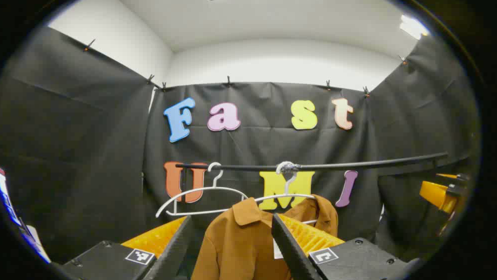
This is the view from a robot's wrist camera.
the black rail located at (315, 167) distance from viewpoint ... 1.1 feet
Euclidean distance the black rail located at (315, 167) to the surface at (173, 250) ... 1.1 feet
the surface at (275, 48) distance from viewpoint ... 6.1 feet
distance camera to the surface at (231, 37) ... 6.7 feet
